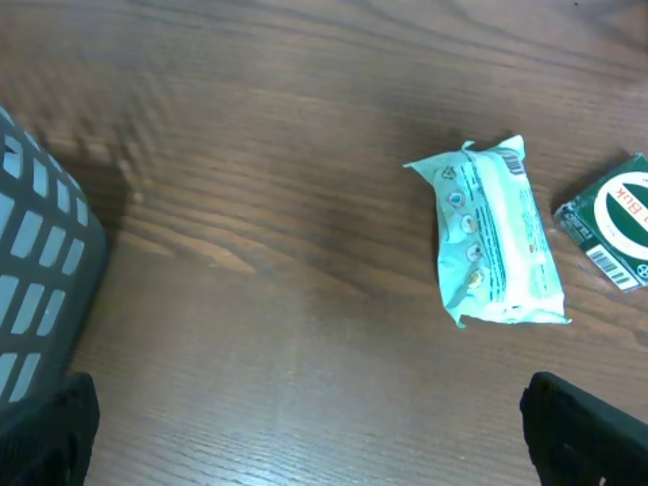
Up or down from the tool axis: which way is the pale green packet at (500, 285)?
Move down.
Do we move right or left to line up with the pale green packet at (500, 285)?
right
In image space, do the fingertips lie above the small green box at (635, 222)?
No.
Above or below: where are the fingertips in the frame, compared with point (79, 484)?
The fingertips appear above point (79, 484) in the frame.
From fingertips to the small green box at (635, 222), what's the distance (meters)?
0.26 meters in a straight line.
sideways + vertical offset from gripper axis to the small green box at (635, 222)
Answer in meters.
It's 0.20 meters to the right and 0.03 meters down in the gripper's frame.
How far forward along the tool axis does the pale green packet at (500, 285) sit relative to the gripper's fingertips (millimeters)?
Something like 142 millimeters.
